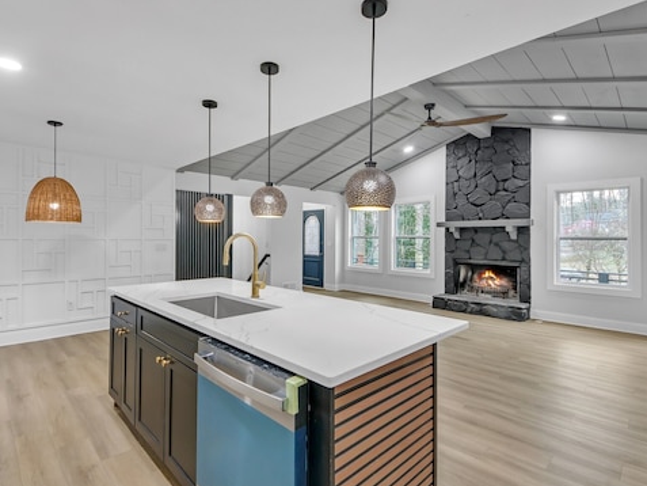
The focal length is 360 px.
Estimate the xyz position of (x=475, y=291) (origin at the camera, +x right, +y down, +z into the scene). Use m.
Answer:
(2.85, 0.92, 7.02)

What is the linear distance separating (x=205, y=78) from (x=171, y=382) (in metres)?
2.08

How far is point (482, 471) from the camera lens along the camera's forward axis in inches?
81.7

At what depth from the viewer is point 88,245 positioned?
4.81 metres

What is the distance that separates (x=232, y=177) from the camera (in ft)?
23.3

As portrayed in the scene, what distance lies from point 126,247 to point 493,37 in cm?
507

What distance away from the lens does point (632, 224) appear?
208 inches

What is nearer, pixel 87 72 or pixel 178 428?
pixel 178 428

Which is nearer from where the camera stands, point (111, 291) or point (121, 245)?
point (111, 291)

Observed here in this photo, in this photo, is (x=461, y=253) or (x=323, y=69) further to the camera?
(x=461, y=253)

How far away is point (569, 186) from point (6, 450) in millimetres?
7190

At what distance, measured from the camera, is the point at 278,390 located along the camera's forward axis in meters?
1.17

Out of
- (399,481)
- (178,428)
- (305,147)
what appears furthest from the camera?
(305,147)

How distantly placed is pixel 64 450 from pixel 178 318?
4.31 ft

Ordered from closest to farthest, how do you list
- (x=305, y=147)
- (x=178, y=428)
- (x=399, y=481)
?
(x=399, y=481) → (x=178, y=428) → (x=305, y=147)

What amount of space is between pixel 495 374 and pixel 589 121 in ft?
13.4

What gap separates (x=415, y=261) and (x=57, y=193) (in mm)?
6529

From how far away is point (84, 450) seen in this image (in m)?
2.14

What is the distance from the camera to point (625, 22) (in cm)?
283

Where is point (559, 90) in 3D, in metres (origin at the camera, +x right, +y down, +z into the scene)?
(2.70, -1.75, 4.38)

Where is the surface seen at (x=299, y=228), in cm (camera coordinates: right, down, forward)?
(-58, -32, 820)

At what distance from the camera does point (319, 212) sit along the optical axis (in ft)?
31.6

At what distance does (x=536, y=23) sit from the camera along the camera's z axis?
203 cm
